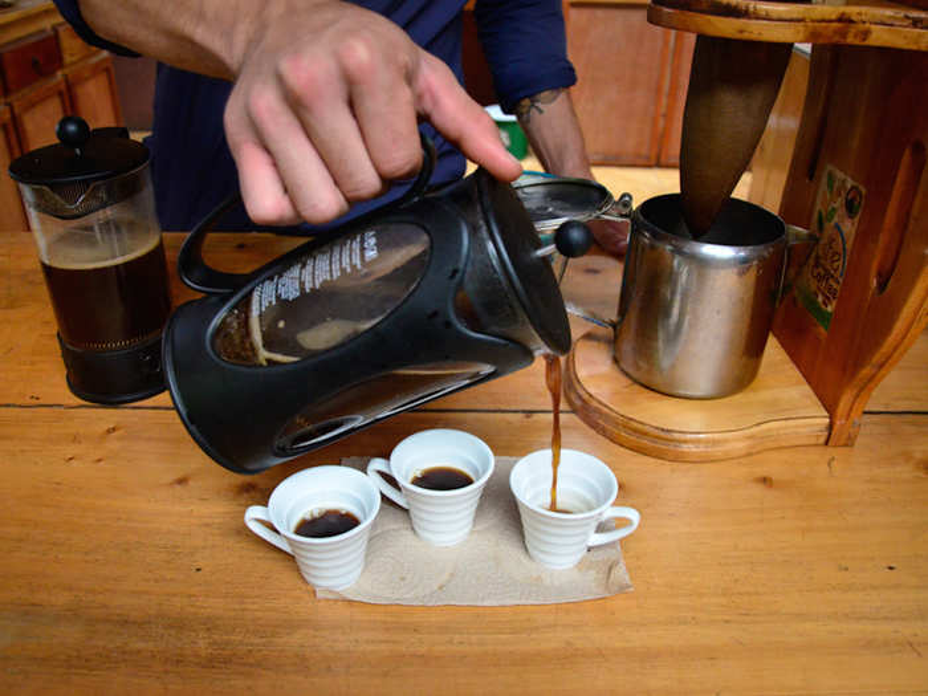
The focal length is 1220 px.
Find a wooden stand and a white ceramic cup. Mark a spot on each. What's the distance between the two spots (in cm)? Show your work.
Wooden stand: at (694, 419), depth ≈ 80.5 cm
White ceramic cup: at (312, 503), depth ≈ 71.5 cm
Gap in the image plane ≈ 24.5 cm
Depth gap = 80.5 - 71.5 = 9.0 cm
Total distance = √(gap in the image plane² + depth gap²) = √(24.5² + 9.0²) = 26.1 cm
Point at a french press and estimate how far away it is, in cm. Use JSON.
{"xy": [363, 324], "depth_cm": 62.2}
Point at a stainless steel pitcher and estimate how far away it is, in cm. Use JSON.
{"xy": [700, 297], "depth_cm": 78.5}
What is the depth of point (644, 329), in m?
0.82
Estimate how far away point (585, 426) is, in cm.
82.6
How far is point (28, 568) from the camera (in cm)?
69.5
